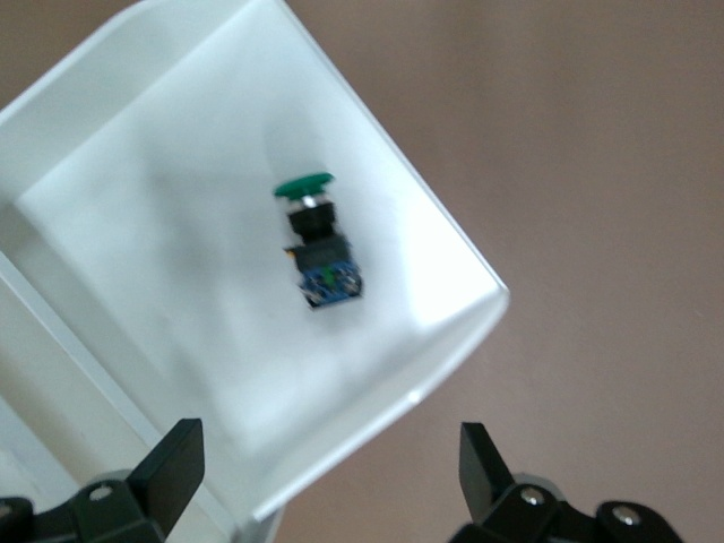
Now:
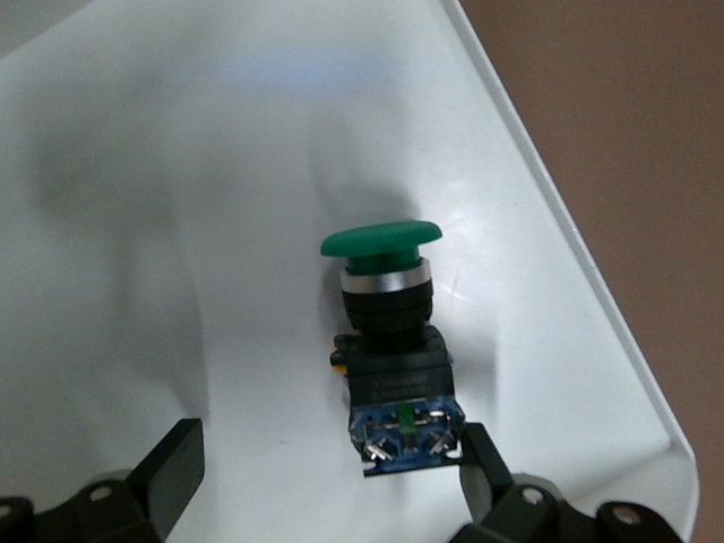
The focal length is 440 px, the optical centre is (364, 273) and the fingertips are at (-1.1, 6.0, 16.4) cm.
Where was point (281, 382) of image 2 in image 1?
[265, 280]
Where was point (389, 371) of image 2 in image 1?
[314, 250]
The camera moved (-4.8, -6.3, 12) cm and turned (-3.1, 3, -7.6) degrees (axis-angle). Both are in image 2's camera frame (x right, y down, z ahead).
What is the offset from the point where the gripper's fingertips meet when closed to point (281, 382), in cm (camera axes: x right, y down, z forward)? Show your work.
Same point in image 1: (265, 280)
Lens distortion: small
Corrected for the turn = (265, 280) rotated by (3.1, -3, 7.6) degrees = (242, 241)
Parallax in y = 241 − 382 = -141 px
Pixels from centre = 241 − 273 = -32 px
Depth = (focal length × move down − pixels from centre × move ahead) / parallax = (440 × (-6.3) − (-32) × 12) / (-141) = (-2772 − (-384)) / (-141) = -2388 / (-141) = 16.9 cm
Right of the camera = (x − centre x) × depth / focal length = (281 − 364) × 16.9 / 440 = -3.2 cm
Down from the camera = (y − centre y) × depth / focal length = (382 − 273) × 16.9 / 440 = 4.2 cm
Offset = (right, down, depth) − fingertips = (-3.2, 4.2, 16.9) − (-1.1, 6.0, 16.4) = (-2.1, -1.8, 0.5) cm
Would the fingertips close on that exact spot? maybe
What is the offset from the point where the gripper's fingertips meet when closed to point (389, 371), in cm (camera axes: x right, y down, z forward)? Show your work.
Same point in image 1: (314, 250)
Lens distortion: small
Corrected for the turn = (314, 250) rotated by (3.1, -3, 7.6) degrees = (295, 218)
Parallax in y = 218 − 371 = -153 px
Pixels from centre = 218 − 273 = -55 px
Depth = (focal length × move down − pixels from centre × move ahead) / parallax = (440 × (-6.3) − (-55) × 12) / (-153) = (-2772 − (-660)) / (-153) = -2112 / (-153) = 13.8 cm
Right of the camera = (x − centre x) × depth / focal length = (389 − 364) × 13.8 / 440 = 0.8 cm
Down from the camera = (y − centre y) × depth / focal length = (371 − 273) × 13.8 / 440 = 3.1 cm
Offset = (right, down, depth) − fingertips = (0.8, 3.1, 13.8) − (-1.1, 6.0, 16.4) = (1.9, -2.9, -2.6) cm
Would the fingertips close on that exact spot? no
